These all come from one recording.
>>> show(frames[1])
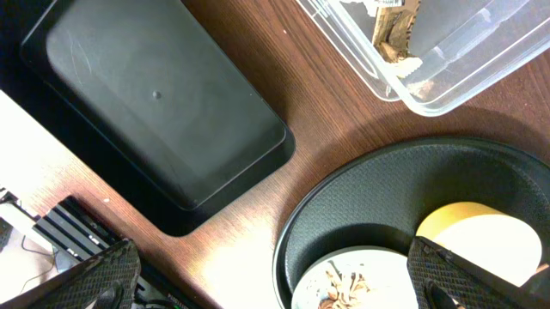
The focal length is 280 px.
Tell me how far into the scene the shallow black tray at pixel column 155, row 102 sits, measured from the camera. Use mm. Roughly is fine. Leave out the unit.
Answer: 300
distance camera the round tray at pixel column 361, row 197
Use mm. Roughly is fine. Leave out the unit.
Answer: 328
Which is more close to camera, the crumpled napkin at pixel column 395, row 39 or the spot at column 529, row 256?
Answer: crumpled napkin at pixel column 395, row 39
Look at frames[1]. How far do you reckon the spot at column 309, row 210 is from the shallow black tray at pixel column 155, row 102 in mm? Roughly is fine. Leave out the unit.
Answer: 214
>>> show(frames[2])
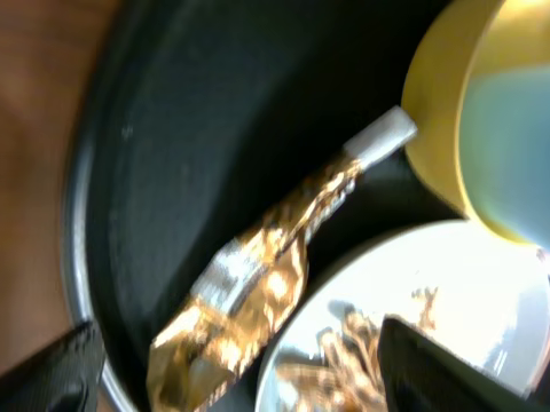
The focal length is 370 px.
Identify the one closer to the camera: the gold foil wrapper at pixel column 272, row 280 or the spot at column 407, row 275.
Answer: gold foil wrapper at pixel column 272, row 280
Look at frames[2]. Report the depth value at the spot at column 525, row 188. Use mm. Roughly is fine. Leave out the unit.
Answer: 128
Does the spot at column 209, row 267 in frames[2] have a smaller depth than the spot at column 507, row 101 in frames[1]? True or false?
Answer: True.
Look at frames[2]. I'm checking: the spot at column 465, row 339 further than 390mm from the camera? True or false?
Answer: False.
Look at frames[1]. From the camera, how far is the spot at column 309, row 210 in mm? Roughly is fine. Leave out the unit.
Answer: 337
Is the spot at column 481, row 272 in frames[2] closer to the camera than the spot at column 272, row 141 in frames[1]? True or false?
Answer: True.
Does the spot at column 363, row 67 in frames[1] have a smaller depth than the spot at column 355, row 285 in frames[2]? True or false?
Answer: False.
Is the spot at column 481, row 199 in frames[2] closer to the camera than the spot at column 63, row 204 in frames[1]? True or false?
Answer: True.
